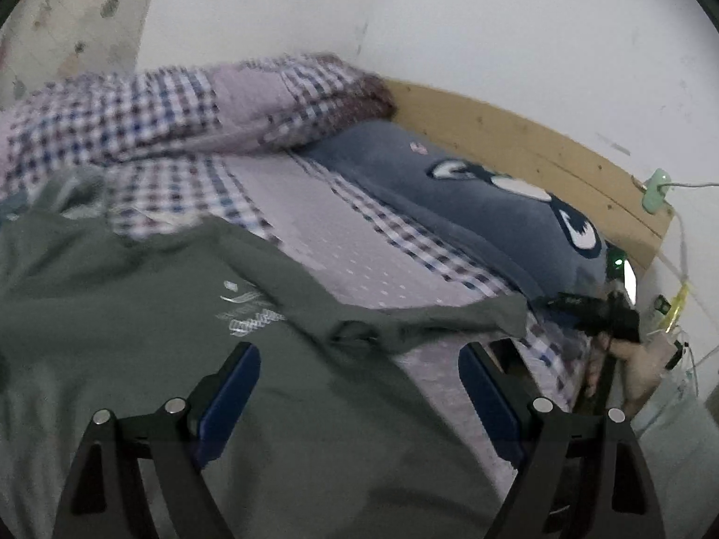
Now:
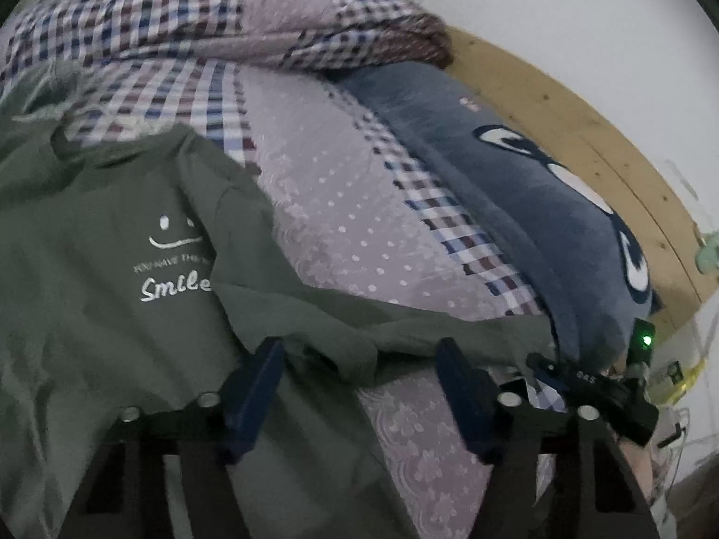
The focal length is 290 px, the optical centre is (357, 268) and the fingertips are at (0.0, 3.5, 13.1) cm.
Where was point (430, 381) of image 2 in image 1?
[439, 346]
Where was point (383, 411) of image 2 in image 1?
[412, 367]
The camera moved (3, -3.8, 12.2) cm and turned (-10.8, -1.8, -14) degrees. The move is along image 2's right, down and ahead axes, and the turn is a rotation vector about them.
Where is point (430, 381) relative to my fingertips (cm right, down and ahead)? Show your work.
In image 1: (439, 346)
Lens distortion: small
Without the rotation = (439, 346) rotated by (10.8, 1.8, 14) degrees = (431, 308)
Shift in y = 308 - 381 = -73 px
Pixels from centre = 308 - 268 = 40 px
Depth = (focal length × move down - pixels from centre × move ahead) / shift = (290 × (-3.8) - 40 × 12.2) / (-73) = (-1102 - 488) / (-73) = -1590 / (-73) = 21.8 cm
Right of the camera ≈ 6.0 cm
Down from the camera ≈ 9.2 cm
From the fingertips = (right, down, depth) - fingertips = (6.0, 9.2, 21.8) - (0.0, 3.5, 13.1) = (6.0, 5.7, 8.7) cm
Between the fingers? no
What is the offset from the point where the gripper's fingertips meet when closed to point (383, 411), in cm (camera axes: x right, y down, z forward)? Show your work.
In image 1: (412, 367)
Lens distortion: small
Without the rotation = (412, 367) rotated by (10.8, 1.8, 14) degrees = (400, 321)
Shift in y = 321 - 411 = -90 px
Pixels from centre = 321 - 268 = 53 px
Depth = (focal length × move down - pixels from centre × move ahead) / shift = (290 × (-3.8) - 53 × 12.2) / (-90) = (-1102 - 646.6) / (-90) = -1748.6 / (-90) = 19.4 cm
Right of the camera ≈ 1.9 cm
Down from the camera ≈ 10.5 cm
From the fingertips = (right, down, depth) - fingertips = (1.9, 10.5, 19.4) - (0.0, 3.5, 13.1) = (1.9, 7.0, 6.3) cm
Between the fingers? no
